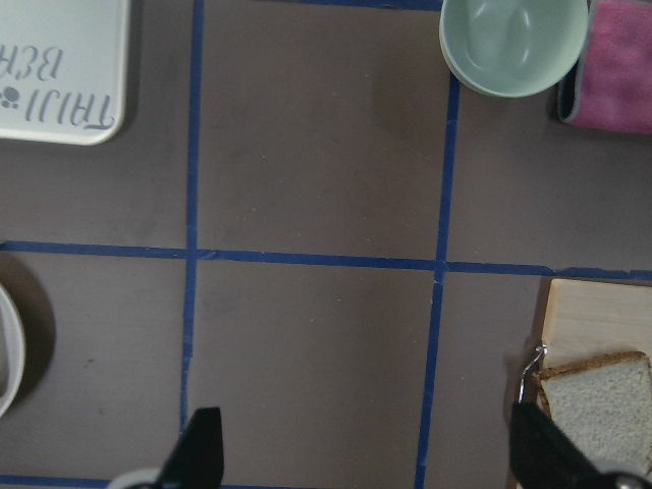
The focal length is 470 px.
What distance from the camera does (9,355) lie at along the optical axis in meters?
0.46

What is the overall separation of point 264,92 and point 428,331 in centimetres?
27.3

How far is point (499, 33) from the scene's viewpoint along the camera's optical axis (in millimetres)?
423

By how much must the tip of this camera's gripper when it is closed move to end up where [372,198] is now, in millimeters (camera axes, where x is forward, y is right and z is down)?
(284, 30, -101)

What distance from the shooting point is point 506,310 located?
46.0 centimetres

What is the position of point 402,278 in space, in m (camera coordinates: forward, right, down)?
(0.453, 0.071, 0.033)

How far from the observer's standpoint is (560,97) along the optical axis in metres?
0.43

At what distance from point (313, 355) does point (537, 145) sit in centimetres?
29.0

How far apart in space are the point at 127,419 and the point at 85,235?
7.24 inches

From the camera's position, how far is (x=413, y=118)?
0.44 meters

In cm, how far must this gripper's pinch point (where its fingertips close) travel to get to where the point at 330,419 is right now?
32.9

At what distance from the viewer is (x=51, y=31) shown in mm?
421

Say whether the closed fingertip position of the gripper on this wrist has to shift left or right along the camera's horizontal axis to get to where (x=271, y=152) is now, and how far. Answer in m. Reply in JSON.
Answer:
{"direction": "left", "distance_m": 0.064}

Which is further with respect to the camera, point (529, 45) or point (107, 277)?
point (107, 277)

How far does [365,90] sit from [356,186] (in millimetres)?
88

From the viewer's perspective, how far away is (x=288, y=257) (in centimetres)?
44.9

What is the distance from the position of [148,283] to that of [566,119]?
414 millimetres

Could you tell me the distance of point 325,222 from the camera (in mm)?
446

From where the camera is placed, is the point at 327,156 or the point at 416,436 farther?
the point at 416,436

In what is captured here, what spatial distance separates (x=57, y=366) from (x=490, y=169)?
45.5cm

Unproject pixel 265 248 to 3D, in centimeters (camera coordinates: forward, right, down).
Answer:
(44.8, -5.9, 0.3)

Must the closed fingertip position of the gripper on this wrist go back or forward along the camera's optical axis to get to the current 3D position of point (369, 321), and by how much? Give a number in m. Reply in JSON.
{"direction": "forward", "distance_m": 0.298}

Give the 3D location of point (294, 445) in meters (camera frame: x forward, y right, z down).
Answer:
(0.471, -0.033, 0.200)

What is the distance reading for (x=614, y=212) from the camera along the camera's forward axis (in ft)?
1.48

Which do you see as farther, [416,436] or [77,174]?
[416,436]
